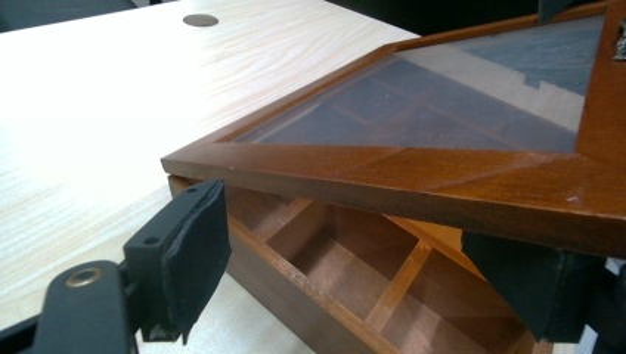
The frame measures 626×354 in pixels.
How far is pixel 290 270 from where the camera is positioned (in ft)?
0.472

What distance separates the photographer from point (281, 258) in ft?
0.486

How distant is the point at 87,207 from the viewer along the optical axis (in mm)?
217

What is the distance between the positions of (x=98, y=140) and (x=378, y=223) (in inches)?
9.29

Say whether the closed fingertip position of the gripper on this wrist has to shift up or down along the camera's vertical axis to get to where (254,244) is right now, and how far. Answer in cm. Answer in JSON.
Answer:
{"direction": "down", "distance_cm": 2.6}

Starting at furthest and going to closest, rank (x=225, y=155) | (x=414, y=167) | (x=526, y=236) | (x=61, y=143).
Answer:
(x=61, y=143), (x=225, y=155), (x=414, y=167), (x=526, y=236)

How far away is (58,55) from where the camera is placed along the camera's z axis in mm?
348

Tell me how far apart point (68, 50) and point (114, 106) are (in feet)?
0.434

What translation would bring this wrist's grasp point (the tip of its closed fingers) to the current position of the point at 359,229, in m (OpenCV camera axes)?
(0.019, 0.026, 0.083)

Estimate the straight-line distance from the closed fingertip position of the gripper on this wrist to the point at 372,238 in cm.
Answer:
8.9

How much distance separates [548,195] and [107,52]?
44.1 cm

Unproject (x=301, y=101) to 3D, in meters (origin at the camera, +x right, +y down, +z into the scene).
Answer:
(-0.007, -0.057, 0.243)

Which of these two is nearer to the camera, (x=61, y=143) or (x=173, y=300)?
(x=173, y=300)

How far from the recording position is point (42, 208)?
0.212 m

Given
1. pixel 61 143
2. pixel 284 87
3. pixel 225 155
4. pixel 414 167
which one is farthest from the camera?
pixel 284 87

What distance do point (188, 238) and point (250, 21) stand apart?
48.7 cm

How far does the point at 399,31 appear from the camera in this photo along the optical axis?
538mm

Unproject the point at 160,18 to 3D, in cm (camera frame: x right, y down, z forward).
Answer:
(-21.5, -22.5, 45.1)

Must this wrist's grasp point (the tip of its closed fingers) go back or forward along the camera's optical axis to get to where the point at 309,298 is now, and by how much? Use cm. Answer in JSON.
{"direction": "forward", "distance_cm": 2.6}

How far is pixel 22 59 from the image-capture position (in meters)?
0.333

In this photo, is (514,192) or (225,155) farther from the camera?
(225,155)

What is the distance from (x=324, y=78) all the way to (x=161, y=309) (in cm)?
23.5

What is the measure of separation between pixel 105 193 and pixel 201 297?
0.191 m

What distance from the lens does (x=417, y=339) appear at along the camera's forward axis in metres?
0.174

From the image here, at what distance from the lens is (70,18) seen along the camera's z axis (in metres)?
0.880

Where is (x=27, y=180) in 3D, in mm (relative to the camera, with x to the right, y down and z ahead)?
(-202, 3, 226)

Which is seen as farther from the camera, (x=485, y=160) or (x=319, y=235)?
(x=319, y=235)
